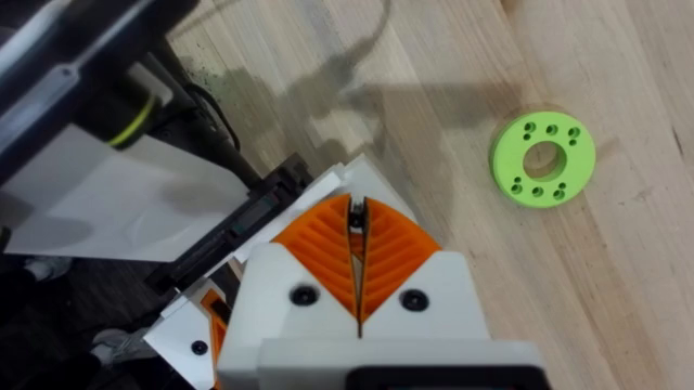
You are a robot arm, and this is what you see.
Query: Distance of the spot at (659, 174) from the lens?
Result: About 37.0 centimeters.
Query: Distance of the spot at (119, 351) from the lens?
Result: About 155.9 centimeters.
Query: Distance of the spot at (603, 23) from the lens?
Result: About 34.3 centimeters.
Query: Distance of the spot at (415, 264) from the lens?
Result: About 14.2 centimeters.
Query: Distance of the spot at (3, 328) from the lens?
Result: About 165.9 centimeters.
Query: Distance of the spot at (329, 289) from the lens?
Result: About 13.3 centimeters.
